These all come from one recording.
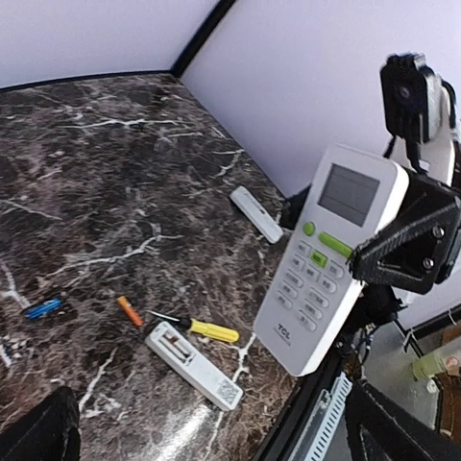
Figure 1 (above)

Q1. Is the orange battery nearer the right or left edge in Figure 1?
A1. left

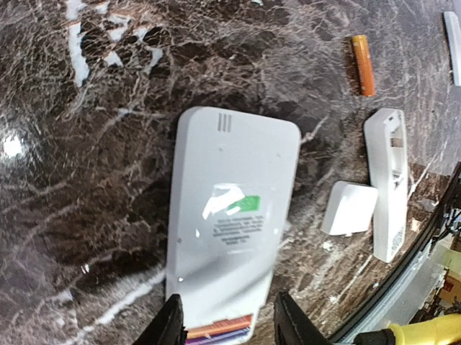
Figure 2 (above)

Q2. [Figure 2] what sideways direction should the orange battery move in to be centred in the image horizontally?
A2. left

